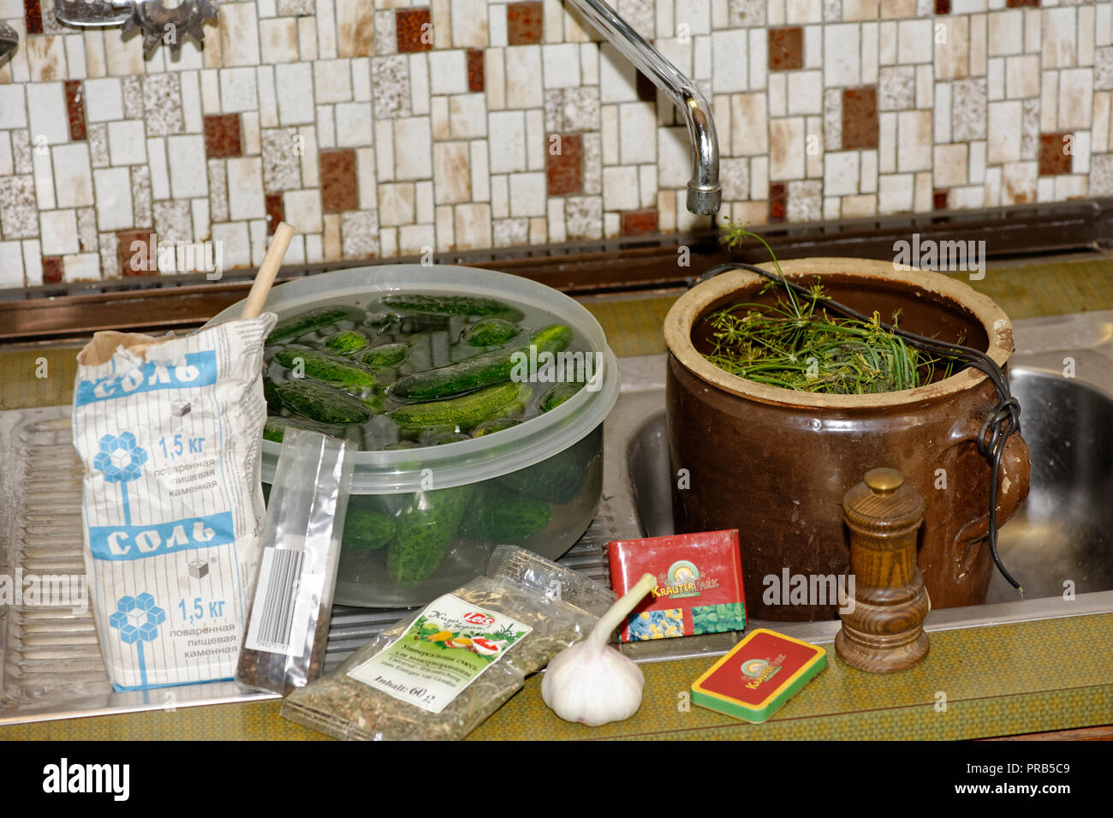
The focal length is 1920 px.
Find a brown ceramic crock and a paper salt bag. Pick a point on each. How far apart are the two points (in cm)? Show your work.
Brown ceramic crock: at (838, 438), depth ≈ 115.5 cm
Paper salt bag: at (170, 497), depth ≈ 107.7 cm
Difference across the image ≈ 38.7 cm
Depth difference = 115.5 - 107.7 = 7.8 cm
Total distance = sqrt(difference across the image^2 + depth difference^2) = sqrt(38.7^2 + 7.8^2) = 39.5 cm
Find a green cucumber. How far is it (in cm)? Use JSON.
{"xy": [477, 368], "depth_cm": 126.1}
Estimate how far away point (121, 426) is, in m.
1.063
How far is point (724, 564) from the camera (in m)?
1.175
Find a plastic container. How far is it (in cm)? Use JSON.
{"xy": [477, 461], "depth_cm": 117.1}
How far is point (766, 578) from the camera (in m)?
1.217
